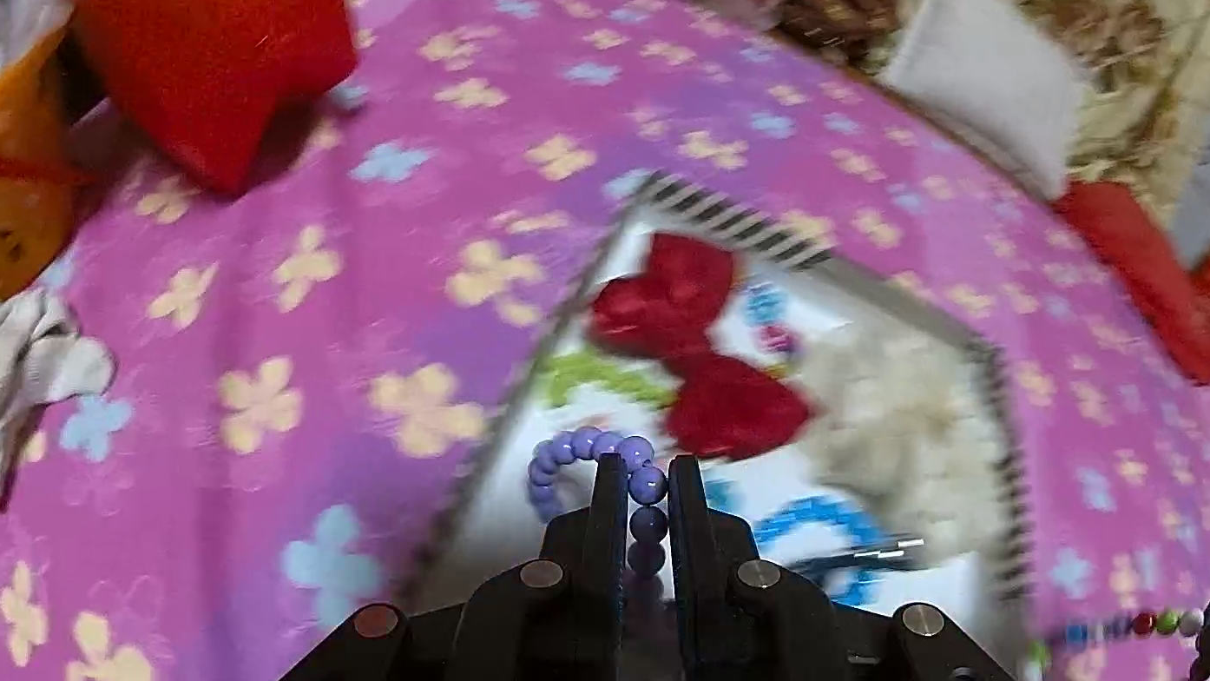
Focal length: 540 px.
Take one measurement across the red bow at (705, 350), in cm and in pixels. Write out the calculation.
True span ~ 9.4 cm
Endpoints: (642, 272), (781, 445)
Span in pixels = sqrt((781 - 642)**2 + (445 - 272)**2) = 222 px
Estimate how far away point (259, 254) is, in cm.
20.1
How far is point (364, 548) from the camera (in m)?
0.152
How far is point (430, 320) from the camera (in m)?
0.212
